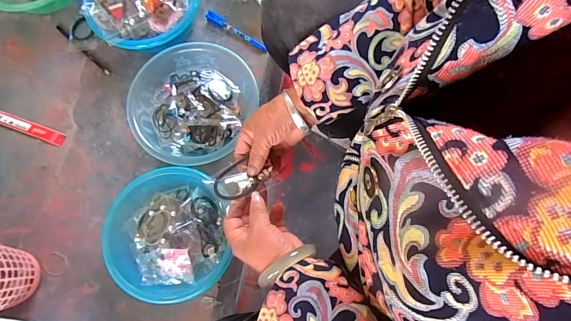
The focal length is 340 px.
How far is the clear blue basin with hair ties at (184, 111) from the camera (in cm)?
66.6
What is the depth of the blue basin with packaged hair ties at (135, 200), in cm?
61.3
